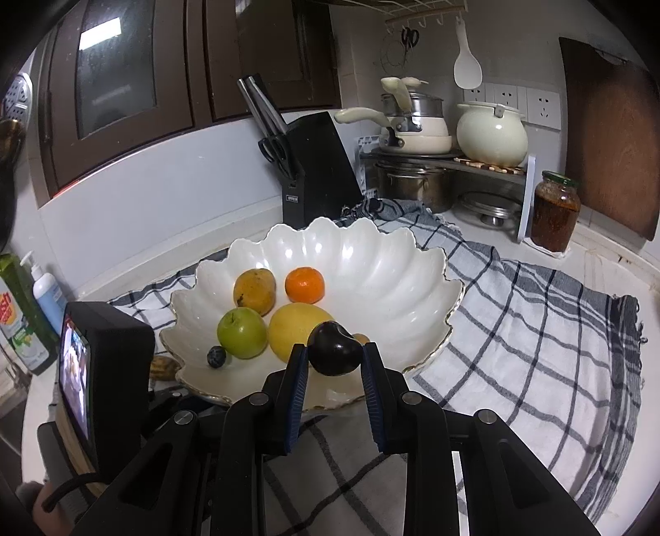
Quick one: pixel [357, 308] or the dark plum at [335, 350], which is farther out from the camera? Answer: Pixel [357, 308].
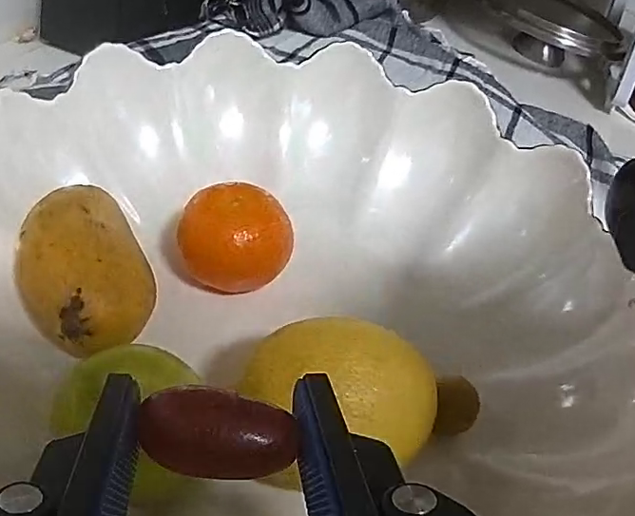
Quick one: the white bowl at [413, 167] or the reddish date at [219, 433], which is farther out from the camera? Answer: The white bowl.
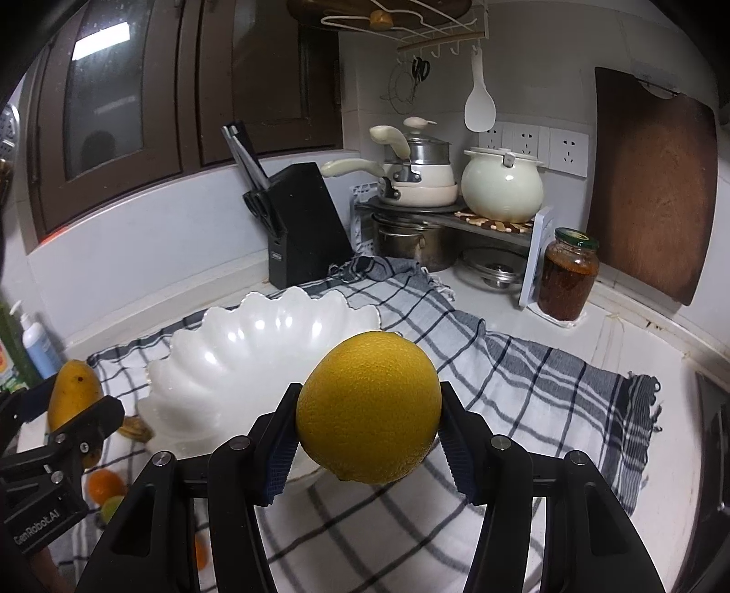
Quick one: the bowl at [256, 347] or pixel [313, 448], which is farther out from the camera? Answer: The bowl at [256, 347].
